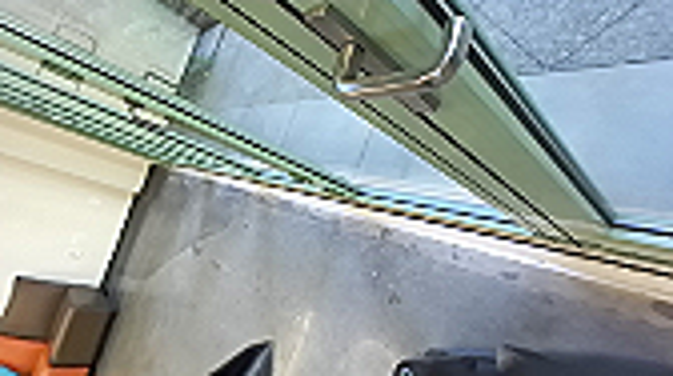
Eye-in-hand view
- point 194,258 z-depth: 2.81 metres
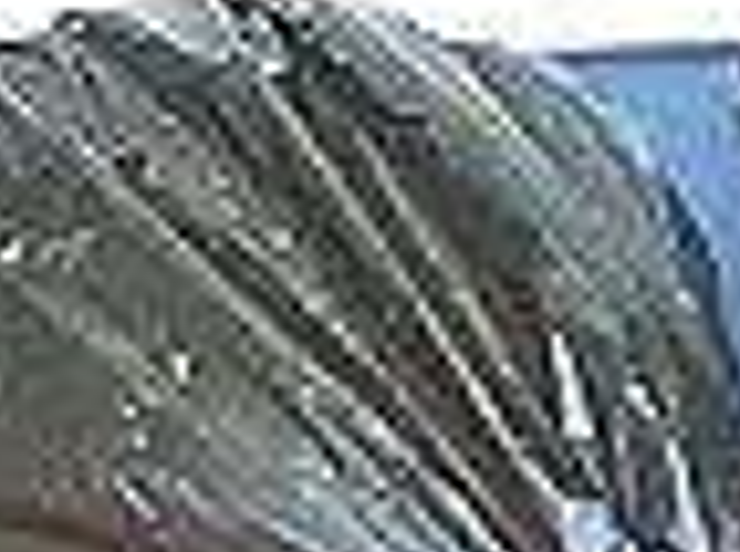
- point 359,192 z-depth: 0.17 metres
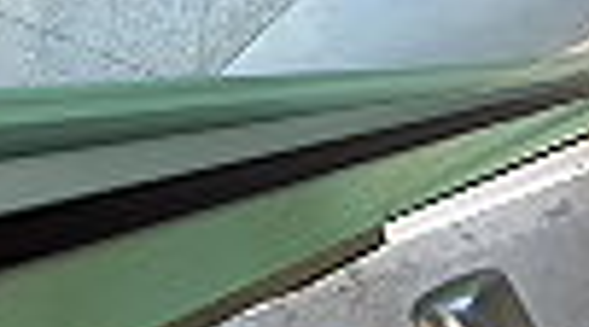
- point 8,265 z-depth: 0.12 metres
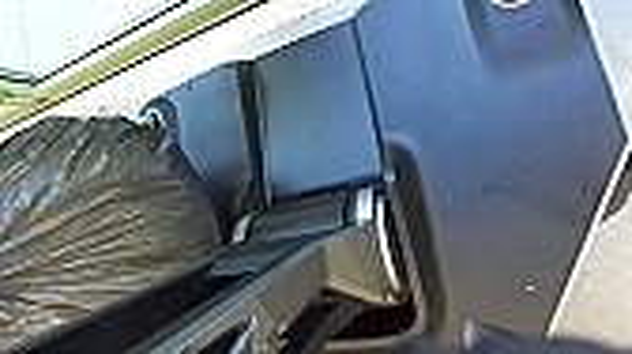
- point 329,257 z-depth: 0.27 metres
